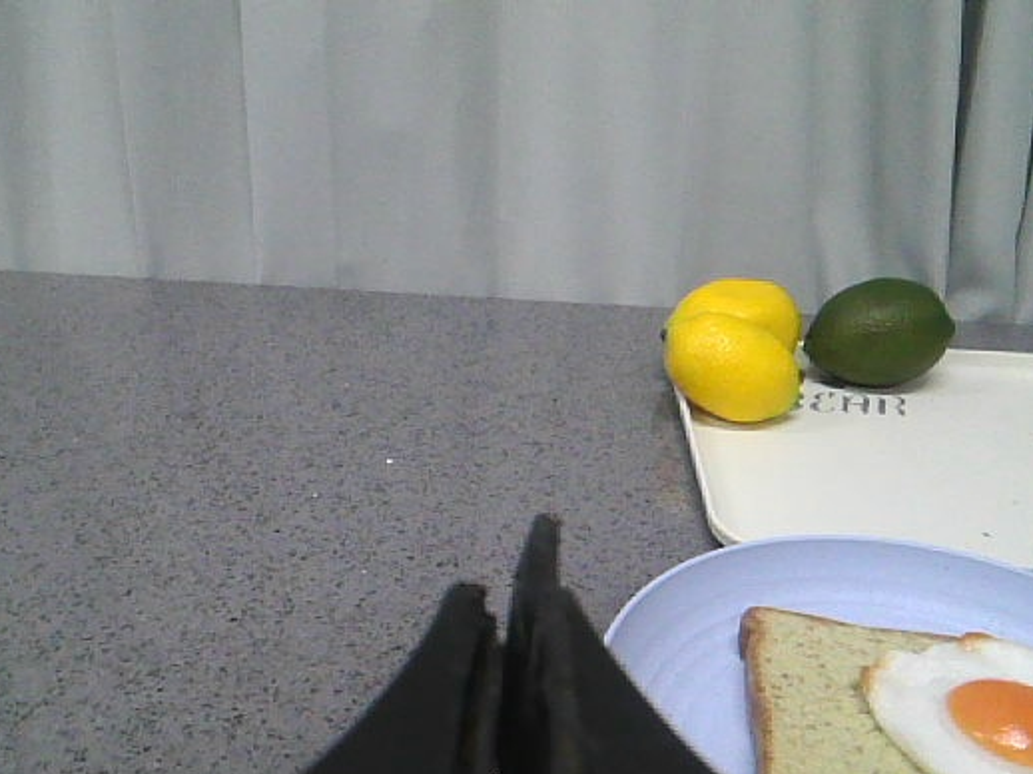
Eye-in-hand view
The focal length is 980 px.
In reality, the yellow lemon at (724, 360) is 0.05 m wide.
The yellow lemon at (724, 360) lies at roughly 0.54 m from the camera.
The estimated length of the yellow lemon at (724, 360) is 0.08 m.
